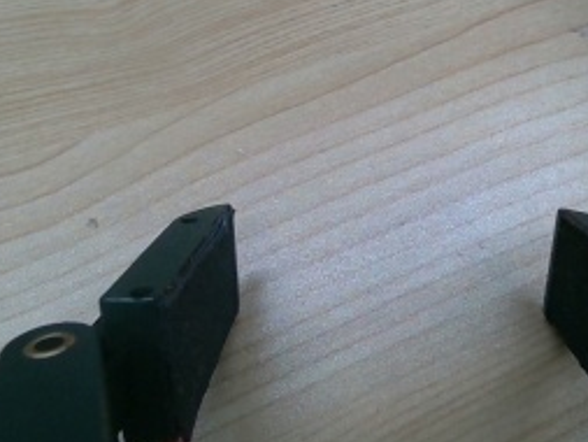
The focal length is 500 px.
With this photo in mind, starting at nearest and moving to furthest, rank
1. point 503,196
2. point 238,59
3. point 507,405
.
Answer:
point 507,405
point 503,196
point 238,59

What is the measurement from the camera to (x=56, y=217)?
0.400 ft

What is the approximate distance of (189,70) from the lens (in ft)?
0.465

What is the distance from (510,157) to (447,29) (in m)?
0.047

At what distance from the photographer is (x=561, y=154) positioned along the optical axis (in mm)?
120

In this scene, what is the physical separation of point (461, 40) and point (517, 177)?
0.048 meters

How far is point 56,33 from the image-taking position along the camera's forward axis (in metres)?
0.152

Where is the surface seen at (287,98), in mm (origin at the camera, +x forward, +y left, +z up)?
(135, 1, 33)

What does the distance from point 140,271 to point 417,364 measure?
5.8cm

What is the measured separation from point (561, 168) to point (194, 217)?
89mm

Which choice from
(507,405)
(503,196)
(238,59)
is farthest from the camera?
(238,59)

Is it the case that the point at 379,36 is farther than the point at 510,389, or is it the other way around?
the point at 379,36

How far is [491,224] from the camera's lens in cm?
11.3

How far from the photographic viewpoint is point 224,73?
14.0 cm

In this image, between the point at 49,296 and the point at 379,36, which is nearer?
the point at 49,296

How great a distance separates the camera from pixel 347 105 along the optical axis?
132 mm

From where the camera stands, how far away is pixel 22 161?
131mm

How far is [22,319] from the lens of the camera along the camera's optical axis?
11.0cm

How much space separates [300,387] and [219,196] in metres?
0.048

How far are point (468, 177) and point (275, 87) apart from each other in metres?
0.057

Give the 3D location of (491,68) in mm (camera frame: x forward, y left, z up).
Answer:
(135, -55, 43)

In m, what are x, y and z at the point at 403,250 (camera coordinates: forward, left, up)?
(0.112, -0.025, -0.007)

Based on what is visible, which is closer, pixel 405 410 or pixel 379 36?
pixel 405 410
